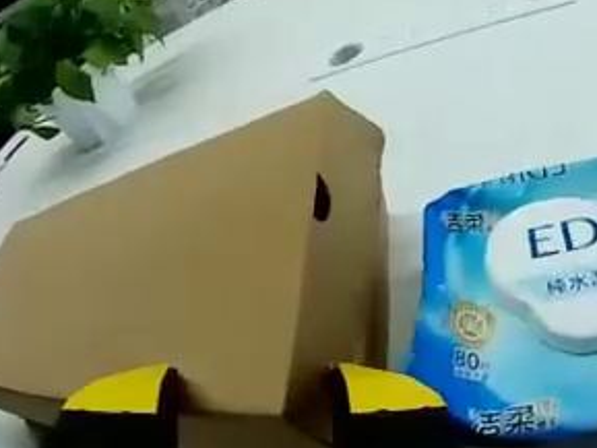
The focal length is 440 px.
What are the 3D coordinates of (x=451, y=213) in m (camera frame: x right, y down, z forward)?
(0.067, -0.004, 0.183)

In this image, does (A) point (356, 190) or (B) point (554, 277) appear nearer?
(B) point (554, 277)

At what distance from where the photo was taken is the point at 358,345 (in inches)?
5.41

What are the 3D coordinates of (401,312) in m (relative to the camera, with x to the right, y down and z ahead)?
(0.052, 0.045, 0.212)

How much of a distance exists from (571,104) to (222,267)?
0.24m

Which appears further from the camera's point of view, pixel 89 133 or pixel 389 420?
pixel 89 133

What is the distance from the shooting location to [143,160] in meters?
0.52

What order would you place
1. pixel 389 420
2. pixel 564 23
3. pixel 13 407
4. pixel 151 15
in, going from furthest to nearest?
pixel 151 15, pixel 564 23, pixel 13 407, pixel 389 420

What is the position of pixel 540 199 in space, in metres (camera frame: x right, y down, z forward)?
(0.104, -0.008, 0.166)

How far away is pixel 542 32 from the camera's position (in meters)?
0.30

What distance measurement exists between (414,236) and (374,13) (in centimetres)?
36.2

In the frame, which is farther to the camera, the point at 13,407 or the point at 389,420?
the point at 13,407

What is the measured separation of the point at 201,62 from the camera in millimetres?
701

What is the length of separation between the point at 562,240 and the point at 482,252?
3.4cm

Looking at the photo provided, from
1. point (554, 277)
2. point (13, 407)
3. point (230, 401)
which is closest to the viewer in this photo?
point (230, 401)

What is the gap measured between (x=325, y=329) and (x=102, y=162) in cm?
58.2

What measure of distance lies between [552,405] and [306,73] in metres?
0.41

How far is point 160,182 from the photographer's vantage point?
203 millimetres

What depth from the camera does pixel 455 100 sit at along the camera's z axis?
0.30m

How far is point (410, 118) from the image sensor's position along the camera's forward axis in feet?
1.03

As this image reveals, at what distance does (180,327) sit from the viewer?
137 mm

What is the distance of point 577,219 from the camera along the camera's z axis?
0.15 m

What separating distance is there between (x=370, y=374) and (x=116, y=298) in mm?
109
